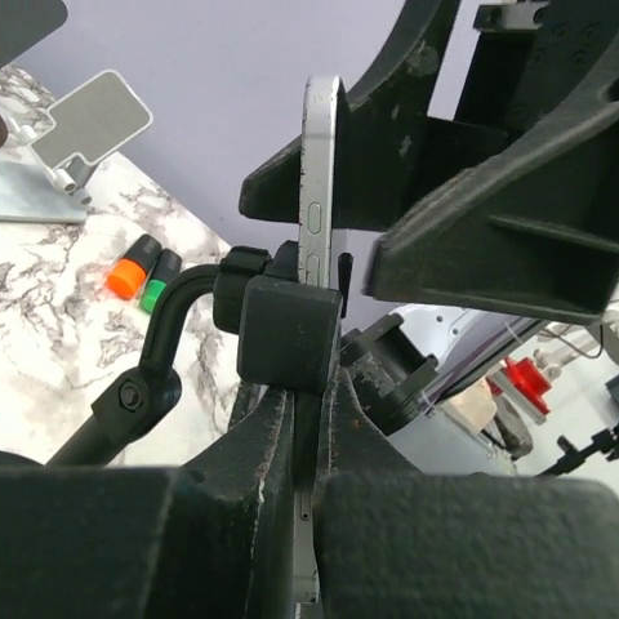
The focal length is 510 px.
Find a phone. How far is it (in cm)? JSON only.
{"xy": [321, 181], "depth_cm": 11.6}
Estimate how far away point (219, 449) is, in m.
0.088
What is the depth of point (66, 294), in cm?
39.0
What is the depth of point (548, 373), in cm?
139.8
